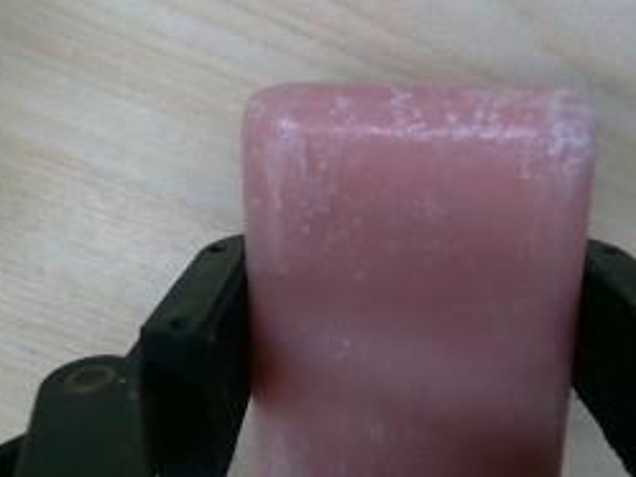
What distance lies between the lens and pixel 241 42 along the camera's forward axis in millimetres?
113

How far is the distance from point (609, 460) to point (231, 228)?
0.326 ft

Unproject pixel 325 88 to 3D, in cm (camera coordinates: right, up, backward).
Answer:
(0.1, 2.1, -7.7)

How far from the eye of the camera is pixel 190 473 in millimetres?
76

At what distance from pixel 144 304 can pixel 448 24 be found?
0.088 metres

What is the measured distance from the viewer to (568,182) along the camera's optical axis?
7.2 centimetres

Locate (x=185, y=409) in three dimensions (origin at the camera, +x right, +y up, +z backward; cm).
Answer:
(-1.7, -2.2, -7.3)

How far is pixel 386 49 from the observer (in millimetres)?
109

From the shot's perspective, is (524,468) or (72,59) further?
(72,59)

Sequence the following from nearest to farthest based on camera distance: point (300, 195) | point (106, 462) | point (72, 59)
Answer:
1. point (106, 462)
2. point (300, 195)
3. point (72, 59)

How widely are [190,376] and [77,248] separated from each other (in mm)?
69

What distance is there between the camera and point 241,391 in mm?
85

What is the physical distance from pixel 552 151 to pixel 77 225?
0.330ft

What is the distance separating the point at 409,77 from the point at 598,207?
0.047m

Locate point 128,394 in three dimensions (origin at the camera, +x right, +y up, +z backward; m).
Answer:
(-0.022, -0.018, -0.067)

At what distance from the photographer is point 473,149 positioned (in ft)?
0.235

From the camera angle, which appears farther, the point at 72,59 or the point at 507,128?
the point at 72,59

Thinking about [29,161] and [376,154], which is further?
[29,161]

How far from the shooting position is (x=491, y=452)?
0.270 ft

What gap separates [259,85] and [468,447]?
0.079 metres

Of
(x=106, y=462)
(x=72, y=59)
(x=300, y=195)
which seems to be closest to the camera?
(x=106, y=462)

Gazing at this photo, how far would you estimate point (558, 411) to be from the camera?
0.082m

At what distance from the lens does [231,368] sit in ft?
0.263
